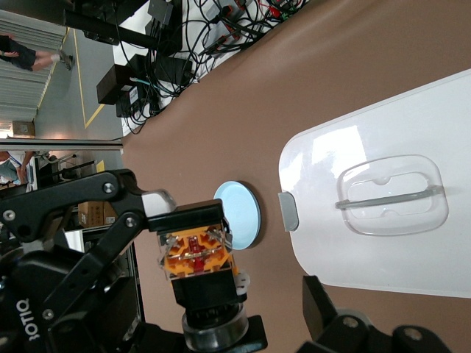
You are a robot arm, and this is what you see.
**Question:** Relative to my gripper, is the switch at (197,254) on the left or the right?
**Answer:** left

**Question:** 7.4 cm forward along the gripper axis — would that still leave it short of the switch at (197,254)?
**Answer:** no

